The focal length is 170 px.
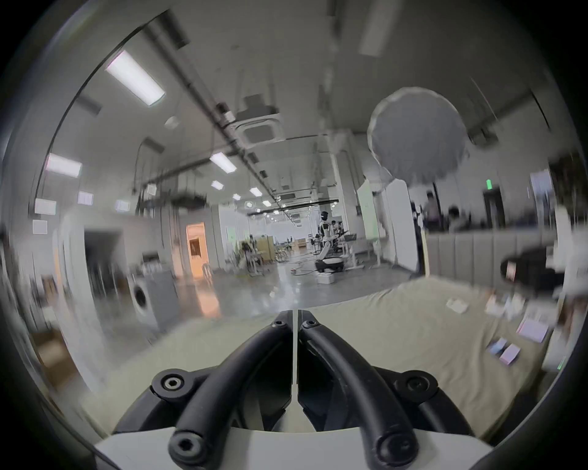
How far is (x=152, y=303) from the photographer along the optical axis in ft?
6.087

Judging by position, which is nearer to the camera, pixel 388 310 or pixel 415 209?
pixel 388 310

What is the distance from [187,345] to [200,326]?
10.46 inches

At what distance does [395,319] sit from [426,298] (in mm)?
345

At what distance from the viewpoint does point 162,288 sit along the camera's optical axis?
199.9 centimetres

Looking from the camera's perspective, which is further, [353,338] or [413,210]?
[413,210]

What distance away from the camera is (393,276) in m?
3.079

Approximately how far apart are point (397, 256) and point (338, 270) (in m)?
1.500

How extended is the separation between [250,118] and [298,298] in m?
3.561

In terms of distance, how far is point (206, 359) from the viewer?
1.974ft

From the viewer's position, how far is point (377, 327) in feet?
2.426

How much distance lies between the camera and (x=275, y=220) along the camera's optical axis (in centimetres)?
701.1

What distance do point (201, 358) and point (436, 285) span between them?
1595mm

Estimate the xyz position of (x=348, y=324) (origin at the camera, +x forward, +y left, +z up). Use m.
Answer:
(0.847, -0.294, -0.484)

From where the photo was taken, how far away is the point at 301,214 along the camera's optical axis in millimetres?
7111

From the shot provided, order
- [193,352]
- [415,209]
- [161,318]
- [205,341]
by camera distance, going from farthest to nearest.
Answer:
[415,209] → [161,318] → [205,341] → [193,352]

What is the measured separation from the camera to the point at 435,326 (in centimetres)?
56.4

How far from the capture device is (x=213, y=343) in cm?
75.6

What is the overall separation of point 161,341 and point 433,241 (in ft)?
6.684

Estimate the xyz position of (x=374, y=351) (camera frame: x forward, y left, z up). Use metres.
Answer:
(0.556, -0.323, -0.470)

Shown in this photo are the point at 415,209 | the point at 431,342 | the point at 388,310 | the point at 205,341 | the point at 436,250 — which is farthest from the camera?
the point at 415,209

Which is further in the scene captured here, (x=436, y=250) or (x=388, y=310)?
(x=436, y=250)

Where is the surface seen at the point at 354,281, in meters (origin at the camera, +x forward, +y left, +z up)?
(3.335, -1.231, -0.936)
